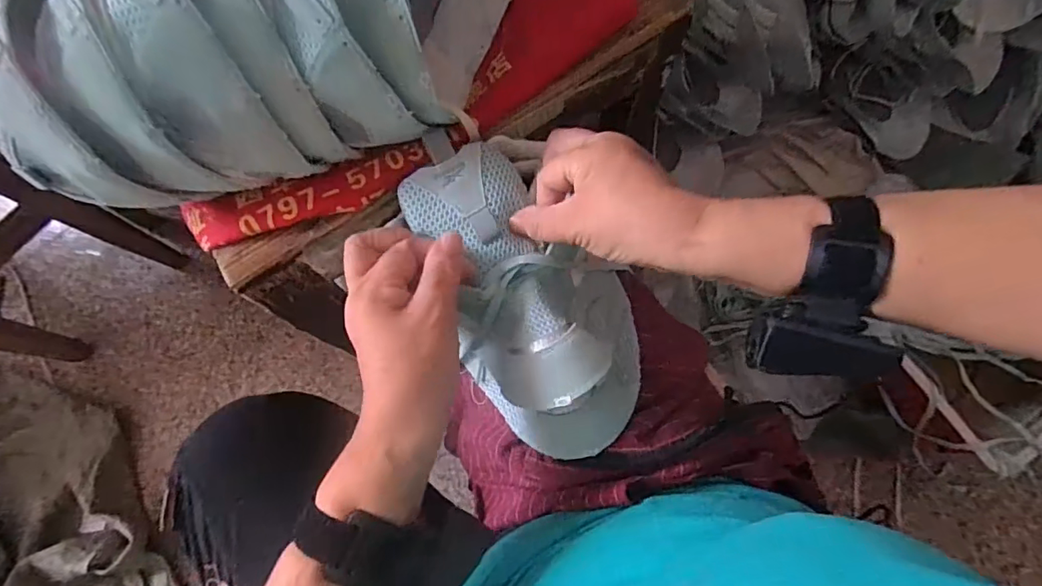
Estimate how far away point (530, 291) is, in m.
0.316
